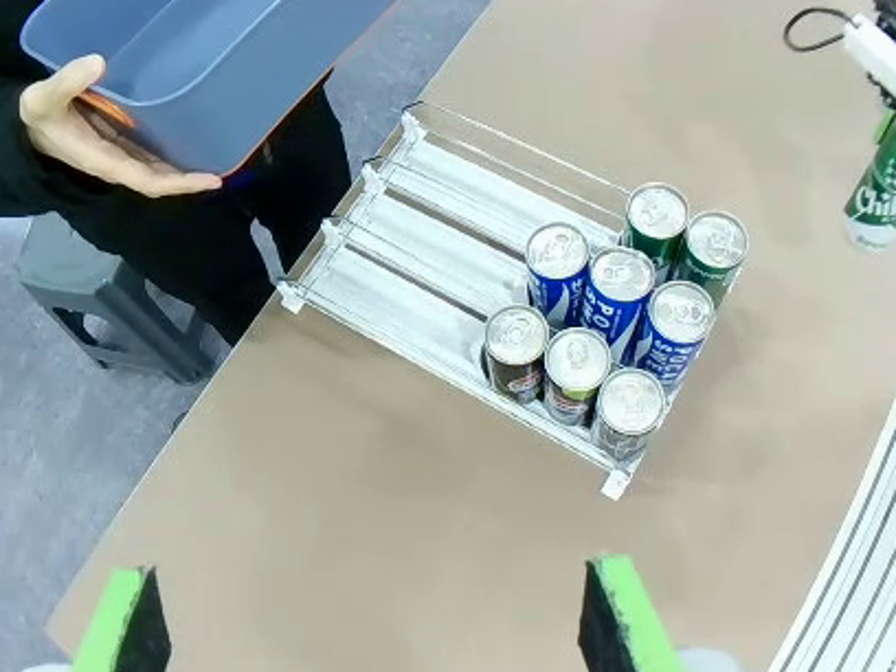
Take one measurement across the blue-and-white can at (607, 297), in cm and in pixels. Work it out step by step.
True span ≈ 4.8 cm
Edges: (585, 288), (642, 311)
Apparent span = √((642 - 585)² + (311 - 288)²) = 61 px
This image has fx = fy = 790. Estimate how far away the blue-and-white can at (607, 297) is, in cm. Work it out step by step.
Distance from the camera = focal length · true span / apparent span = 790 · 4.8 / 61 = 62.2 cm
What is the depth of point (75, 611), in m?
0.720
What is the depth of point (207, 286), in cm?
104.8
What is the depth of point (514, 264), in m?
0.757
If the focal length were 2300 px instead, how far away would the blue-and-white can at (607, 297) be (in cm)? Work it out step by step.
Distance from the camera = focal length · true span / apparent span = 2300 · 4.8 / 61 = 181.0 cm
